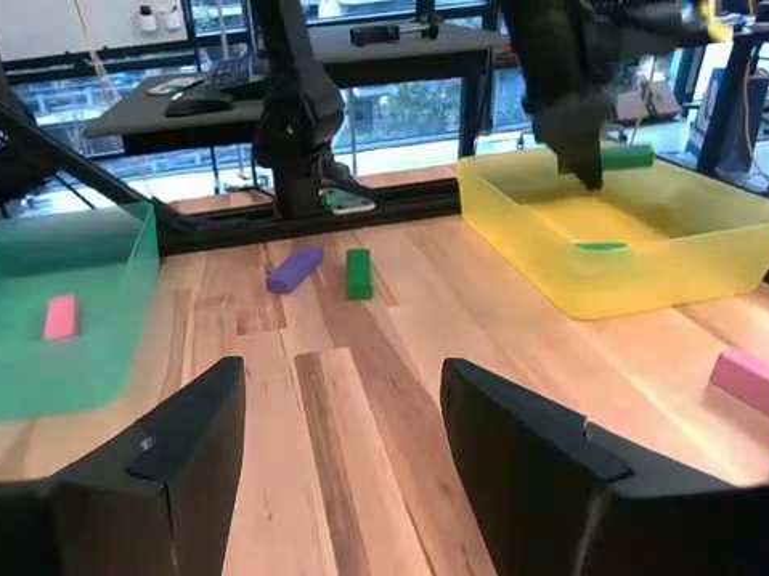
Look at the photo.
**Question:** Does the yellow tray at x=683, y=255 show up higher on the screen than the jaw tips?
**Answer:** Yep.

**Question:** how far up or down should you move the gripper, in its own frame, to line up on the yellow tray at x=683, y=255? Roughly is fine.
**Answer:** Go 6cm down.

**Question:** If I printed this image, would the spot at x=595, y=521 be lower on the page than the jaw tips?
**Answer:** Yep.

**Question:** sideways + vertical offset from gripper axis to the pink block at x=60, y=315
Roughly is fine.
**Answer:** Move the gripper 23cm left and 13cm down.

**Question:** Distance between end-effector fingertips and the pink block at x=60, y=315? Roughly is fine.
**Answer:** My estimate: 42cm.

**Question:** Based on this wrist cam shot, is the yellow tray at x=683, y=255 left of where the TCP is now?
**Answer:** Nope.

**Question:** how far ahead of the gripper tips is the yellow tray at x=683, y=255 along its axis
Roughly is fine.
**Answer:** Roughly 28cm ahead of the tips.

